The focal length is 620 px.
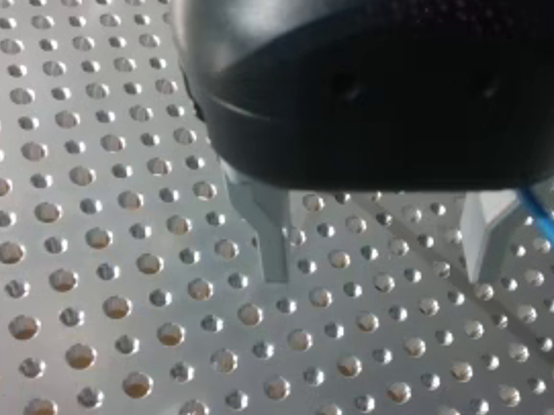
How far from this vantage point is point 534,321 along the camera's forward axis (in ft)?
0.813

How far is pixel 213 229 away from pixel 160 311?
0.129 feet

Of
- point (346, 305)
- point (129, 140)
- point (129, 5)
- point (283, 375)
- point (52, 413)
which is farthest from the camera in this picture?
point (129, 5)

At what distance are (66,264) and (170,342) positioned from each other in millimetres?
45

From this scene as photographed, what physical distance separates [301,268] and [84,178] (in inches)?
3.52

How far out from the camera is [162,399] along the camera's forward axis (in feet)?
0.656

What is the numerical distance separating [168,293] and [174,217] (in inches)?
1.29

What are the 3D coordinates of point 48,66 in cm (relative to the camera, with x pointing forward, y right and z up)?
(27.3, -9.5, 5.8)

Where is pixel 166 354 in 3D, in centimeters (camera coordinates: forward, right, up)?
(20.9, -3.7, -4.9)

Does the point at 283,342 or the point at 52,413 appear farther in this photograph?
the point at 283,342

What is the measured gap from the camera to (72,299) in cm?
21.4

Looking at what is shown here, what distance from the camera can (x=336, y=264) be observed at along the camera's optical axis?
24.9cm

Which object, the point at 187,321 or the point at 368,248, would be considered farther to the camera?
the point at 368,248

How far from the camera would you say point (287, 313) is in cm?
22.7

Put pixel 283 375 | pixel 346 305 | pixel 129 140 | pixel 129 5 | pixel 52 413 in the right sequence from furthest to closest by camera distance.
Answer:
pixel 129 5 > pixel 129 140 > pixel 346 305 > pixel 283 375 > pixel 52 413

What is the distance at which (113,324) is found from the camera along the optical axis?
0.694 feet

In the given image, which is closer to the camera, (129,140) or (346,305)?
(346,305)

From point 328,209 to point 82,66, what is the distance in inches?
4.78

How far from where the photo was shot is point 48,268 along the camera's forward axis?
218 millimetres

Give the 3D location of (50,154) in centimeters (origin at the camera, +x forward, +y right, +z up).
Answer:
(24.6, -8.5, 2.0)

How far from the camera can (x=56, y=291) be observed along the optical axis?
21.5 centimetres

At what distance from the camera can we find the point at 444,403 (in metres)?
0.219

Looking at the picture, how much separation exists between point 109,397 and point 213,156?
107mm
